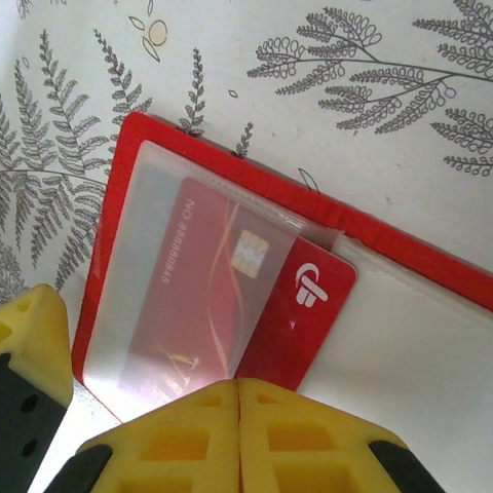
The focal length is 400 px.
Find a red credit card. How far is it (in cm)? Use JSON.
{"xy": [314, 285], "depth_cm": 9.9}
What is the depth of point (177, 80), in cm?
12.0
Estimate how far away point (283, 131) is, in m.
0.10
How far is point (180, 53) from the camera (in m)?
0.12
